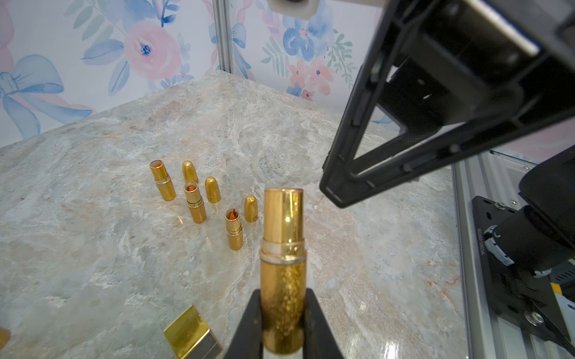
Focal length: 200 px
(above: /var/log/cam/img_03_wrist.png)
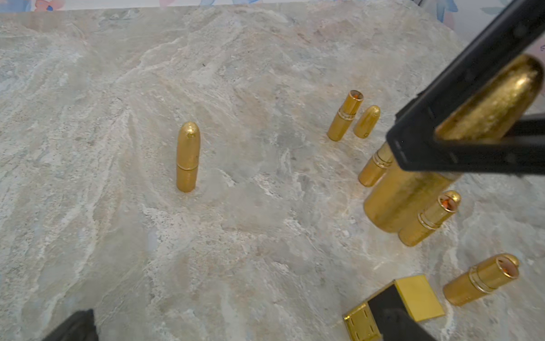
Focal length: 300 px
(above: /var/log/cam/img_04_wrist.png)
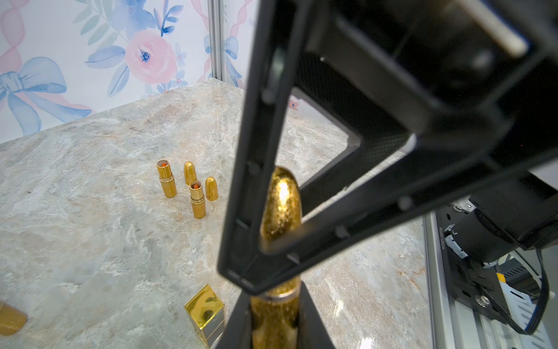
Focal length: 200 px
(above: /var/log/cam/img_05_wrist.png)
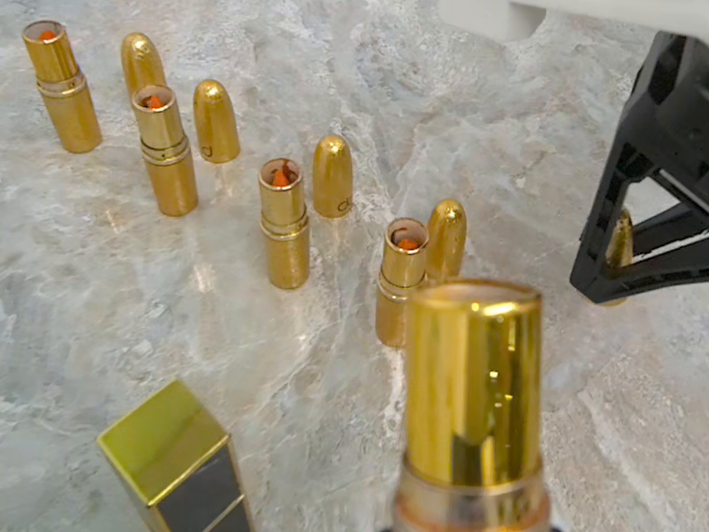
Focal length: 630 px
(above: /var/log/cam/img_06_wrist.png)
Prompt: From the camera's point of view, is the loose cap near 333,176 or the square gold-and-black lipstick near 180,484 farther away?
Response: the loose cap

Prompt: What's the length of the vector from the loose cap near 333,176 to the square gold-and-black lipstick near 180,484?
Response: about 0.162 m

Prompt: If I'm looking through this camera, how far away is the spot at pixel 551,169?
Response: about 0.336 m

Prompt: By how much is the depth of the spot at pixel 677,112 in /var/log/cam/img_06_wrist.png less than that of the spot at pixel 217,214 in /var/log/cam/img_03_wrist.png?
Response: 0.145 m

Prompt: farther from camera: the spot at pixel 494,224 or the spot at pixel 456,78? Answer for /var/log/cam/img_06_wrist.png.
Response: the spot at pixel 456,78

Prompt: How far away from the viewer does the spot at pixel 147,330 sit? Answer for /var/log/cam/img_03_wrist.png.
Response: about 0.195 m

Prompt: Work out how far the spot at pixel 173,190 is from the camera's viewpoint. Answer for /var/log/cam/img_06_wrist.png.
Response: about 0.303 m

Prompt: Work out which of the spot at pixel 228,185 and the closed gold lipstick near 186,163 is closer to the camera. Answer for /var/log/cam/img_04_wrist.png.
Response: the closed gold lipstick near 186,163

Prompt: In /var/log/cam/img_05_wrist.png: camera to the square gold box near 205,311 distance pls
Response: about 0.154 m

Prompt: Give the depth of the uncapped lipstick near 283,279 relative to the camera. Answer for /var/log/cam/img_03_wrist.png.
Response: about 0.072 m

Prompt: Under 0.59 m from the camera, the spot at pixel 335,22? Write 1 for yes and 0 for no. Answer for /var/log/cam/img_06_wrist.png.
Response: 1

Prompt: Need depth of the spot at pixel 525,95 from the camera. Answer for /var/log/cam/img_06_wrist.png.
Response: about 0.372 m

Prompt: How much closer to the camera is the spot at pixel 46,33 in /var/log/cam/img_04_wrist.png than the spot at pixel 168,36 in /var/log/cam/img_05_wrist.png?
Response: 0.188 m

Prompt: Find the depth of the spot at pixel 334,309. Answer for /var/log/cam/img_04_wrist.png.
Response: about 0.256 m

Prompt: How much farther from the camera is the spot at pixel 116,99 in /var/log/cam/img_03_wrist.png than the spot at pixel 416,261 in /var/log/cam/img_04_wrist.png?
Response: 0.177 m

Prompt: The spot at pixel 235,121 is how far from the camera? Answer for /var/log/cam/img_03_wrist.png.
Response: about 0.466 m

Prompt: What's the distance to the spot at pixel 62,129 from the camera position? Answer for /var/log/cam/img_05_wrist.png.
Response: about 0.393 m

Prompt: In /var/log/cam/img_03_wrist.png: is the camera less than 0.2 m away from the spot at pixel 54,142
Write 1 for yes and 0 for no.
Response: 0

